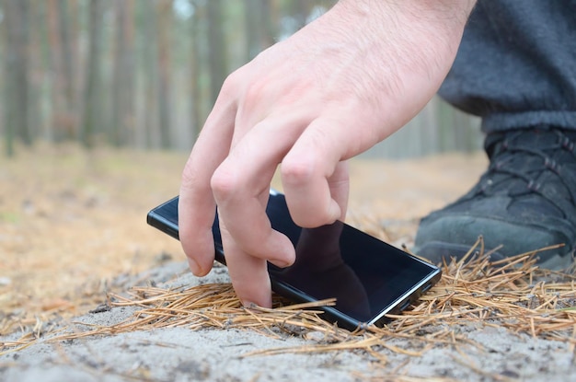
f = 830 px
[INFO] length estimate for the black smartphone seen at x=332, y=267 (inches): 5.3
[INFO] the black smartphone seen at x=332, y=267 camera distance (inches): 15.7
